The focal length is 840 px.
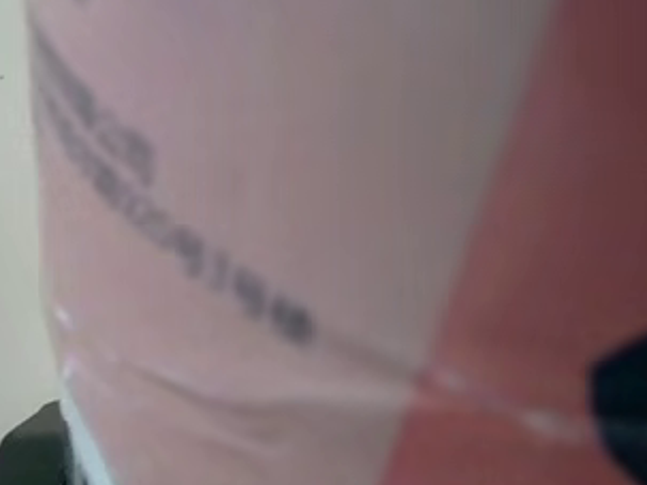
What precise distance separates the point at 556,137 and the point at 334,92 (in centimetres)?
1.4

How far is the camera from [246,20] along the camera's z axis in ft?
0.18

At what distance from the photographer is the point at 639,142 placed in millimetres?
51

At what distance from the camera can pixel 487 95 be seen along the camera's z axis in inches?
2.03

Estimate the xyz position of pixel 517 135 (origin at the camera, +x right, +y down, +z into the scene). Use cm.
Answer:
(1.2, -0.6, 5.2)

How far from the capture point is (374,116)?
0.05 metres

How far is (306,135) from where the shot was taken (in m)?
0.05

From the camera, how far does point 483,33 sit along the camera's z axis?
0.169 ft

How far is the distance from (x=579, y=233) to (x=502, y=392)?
11mm

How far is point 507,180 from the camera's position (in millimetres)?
52

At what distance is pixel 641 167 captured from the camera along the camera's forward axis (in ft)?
0.17

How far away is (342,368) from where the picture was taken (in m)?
0.06

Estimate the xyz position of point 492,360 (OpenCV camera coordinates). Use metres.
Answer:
(0.011, 0.008, 0.053)

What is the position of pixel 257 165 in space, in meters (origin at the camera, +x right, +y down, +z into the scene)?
(-0.004, -0.005, 0.056)
